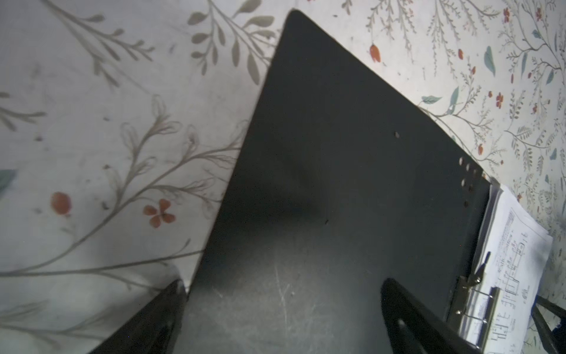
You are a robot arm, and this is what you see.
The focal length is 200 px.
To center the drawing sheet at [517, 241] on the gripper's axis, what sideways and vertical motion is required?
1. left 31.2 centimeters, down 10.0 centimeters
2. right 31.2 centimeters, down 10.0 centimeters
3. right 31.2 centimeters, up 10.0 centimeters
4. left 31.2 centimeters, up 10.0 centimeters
2. right 31.2 centimeters, down 10.0 centimeters
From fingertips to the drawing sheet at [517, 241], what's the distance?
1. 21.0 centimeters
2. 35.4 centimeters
2. 35.4 centimeters
